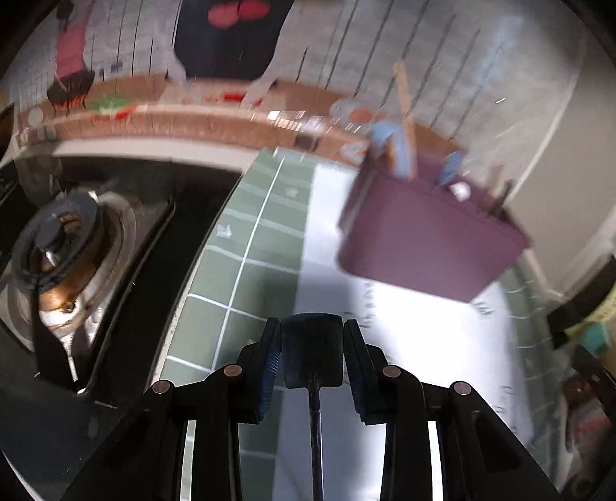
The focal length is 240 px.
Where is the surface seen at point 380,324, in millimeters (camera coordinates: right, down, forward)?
(62, 63, 190)

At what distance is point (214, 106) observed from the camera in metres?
0.293

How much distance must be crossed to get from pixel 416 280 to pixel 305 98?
0.271 meters

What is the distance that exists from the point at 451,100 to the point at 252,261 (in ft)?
1.129

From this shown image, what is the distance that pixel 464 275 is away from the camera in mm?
200

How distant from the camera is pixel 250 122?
1.002 ft

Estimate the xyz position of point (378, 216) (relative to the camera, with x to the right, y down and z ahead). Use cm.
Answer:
(5.1, -2.5, 16.9)

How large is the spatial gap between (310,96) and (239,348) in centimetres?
31.3

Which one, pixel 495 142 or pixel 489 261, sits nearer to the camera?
pixel 489 261

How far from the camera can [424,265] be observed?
196mm

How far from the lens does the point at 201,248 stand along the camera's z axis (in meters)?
0.191

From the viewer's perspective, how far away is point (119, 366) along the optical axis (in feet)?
0.359

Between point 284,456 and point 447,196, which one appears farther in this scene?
point 447,196

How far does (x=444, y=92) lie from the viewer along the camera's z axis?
0.245m

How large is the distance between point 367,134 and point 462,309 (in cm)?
26.6

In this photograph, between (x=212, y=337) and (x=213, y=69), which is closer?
(x=212, y=337)

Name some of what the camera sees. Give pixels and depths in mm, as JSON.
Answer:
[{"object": "small black spatula", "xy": [312, 352], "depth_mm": 116}]

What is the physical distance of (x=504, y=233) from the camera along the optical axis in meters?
0.156
